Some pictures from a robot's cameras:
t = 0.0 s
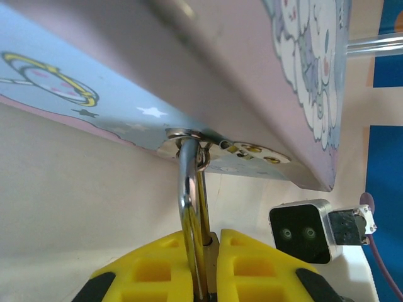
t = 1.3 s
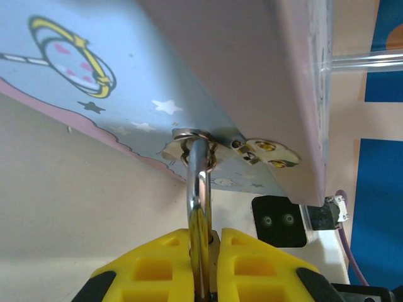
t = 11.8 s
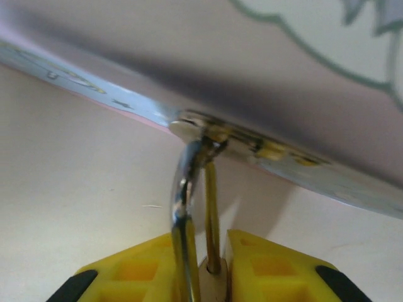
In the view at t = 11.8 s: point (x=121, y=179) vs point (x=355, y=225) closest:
Point (x=121, y=179).
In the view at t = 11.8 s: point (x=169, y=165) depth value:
99 mm.
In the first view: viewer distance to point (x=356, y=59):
707 mm.
